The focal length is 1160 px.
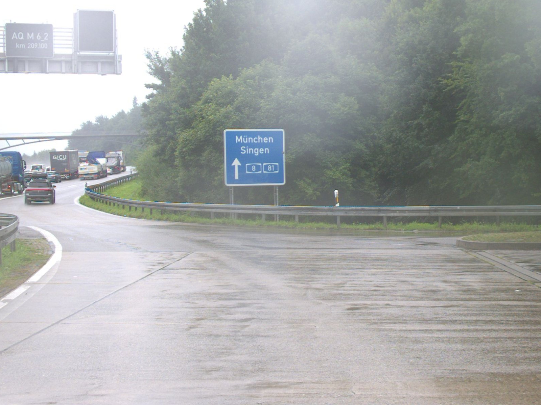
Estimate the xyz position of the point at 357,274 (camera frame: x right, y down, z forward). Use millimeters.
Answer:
(1385, 1138, 18334)

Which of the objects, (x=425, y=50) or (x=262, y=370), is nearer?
(x=262, y=370)

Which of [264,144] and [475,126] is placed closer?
[264,144]

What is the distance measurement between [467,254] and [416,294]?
8.63 m

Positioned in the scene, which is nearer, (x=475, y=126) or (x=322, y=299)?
(x=322, y=299)

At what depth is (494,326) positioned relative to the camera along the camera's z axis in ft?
38.9

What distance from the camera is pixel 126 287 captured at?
639 inches

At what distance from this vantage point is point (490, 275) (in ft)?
60.1

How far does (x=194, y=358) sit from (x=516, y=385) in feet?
9.23

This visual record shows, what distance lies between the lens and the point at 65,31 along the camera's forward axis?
142 ft

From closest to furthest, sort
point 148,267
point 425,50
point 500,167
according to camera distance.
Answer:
point 148,267, point 500,167, point 425,50

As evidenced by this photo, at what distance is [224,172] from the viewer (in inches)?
2080

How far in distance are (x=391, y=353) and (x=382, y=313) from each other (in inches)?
117

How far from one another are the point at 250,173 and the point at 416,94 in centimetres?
2065

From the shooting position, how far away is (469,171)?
57.5m

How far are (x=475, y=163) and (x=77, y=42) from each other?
729 inches

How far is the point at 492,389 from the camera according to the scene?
843 centimetres

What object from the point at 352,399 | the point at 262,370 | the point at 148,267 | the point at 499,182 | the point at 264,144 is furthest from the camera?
the point at 499,182

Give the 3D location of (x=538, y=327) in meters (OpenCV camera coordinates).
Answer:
(2.76, 1.28, 11.92)

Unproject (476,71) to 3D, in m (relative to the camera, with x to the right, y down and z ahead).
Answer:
(10.34, -6.57, 58.13)

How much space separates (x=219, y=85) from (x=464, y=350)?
165 feet

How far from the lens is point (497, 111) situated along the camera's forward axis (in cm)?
5259

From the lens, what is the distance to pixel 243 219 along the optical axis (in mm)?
44100
